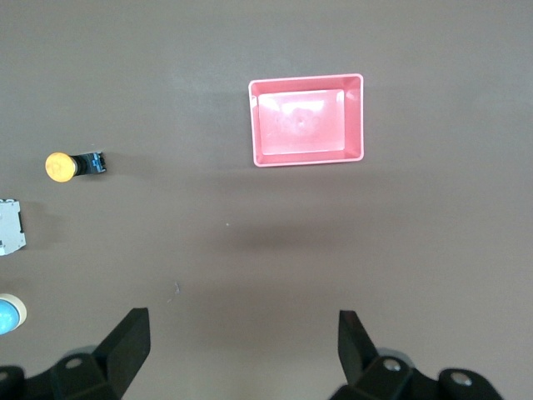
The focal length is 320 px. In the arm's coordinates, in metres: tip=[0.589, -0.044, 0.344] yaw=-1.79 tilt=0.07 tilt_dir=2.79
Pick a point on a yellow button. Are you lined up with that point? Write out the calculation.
Yellow button: pixel (60, 166)
Going straight down, the gripper lands at: (261, 198)
Error right in the image ≈ -0.260 m
Error up in the image ≈ 0.061 m
Image right, in the arm's axes = (cos(yaw), sin(yaw)) = (cos(-1.79), sin(-1.79)) = (-0.217, -0.976)
Image up, in the arm's axes = (-sin(yaw), cos(yaw)) = (0.976, -0.217)
Move = error right × image right + error up × image up = -0.260 × (-0.217, -0.976) + 0.061 × (0.976, -0.217) = (0.116, 0.241) m
New position = tip + move = (0.589, -0.044) + (0.116, 0.241) = (0.705, 0.197) m
Distance to move = √(0.116² + 0.241²) = 0.267 m
Lined up (within 0.02 m)? 0.267 ≥ 0.02, so no
